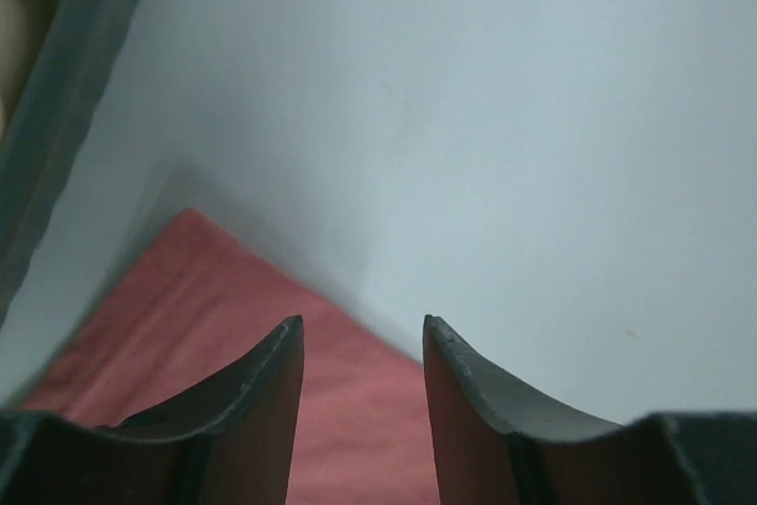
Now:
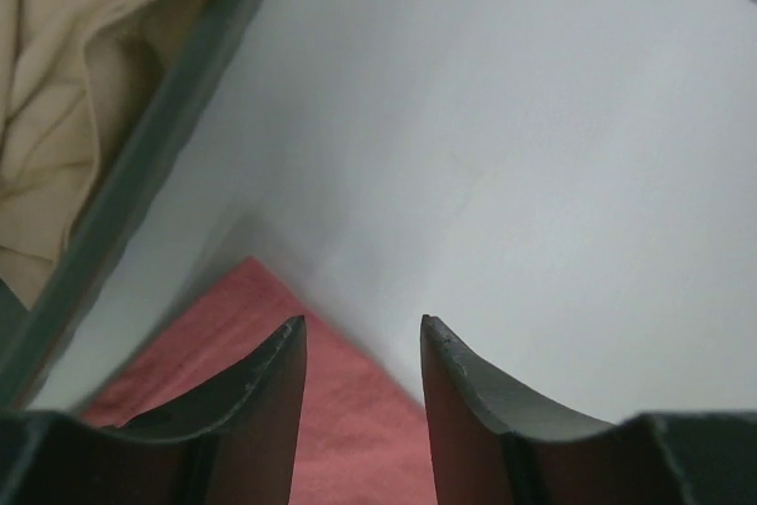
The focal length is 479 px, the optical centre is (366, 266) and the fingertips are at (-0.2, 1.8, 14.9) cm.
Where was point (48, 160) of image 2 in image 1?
out of view
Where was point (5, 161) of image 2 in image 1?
out of view
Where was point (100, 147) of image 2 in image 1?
[3, 103]
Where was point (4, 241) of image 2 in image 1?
out of view
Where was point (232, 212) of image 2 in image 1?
[166, 162]
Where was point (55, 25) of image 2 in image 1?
out of view
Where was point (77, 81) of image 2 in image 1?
out of view
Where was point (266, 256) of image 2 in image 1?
[206, 205]
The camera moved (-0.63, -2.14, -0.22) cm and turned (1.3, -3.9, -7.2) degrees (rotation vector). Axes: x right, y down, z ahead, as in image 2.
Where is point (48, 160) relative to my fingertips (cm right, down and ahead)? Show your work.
In image 1: out of view, so can't triangulate
Depth by eye ~ 16.6 cm
Right of the camera = (x - centre x) * depth / focal length = (48 - 366) * 16.6 / 479 = -11.0 cm
Down from the camera = (y - centre y) * depth / focal length = (160 - 266) * 16.6 / 479 = -3.7 cm
Offset = (right, down, depth) - fingertips = (-11.0, -3.7, 16.6) - (-0.2, 1.8, 14.9) = (-10.8, -5.5, 1.7) cm
Is that point where the fingertips would close? no
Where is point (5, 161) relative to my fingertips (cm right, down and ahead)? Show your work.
In image 1: out of view, so can't triangulate
Depth by eye ~ 16.3 cm
Right of the camera = (x - centre x) * depth / focal length = (5 - 366) * 16.3 / 479 = -12.3 cm
Down from the camera = (y - centre y) * depth / focal length = (161 - 266) * 16.3 / 479 = -3.6 cm
Offset = (right, down, depth) - fingertips = (-12.3, -3.6, 16.3) - (-0.2, 1.8, 14.9) = (-12.1, -5.4, 1.4) cm
Is that point where the fingertips would close? no
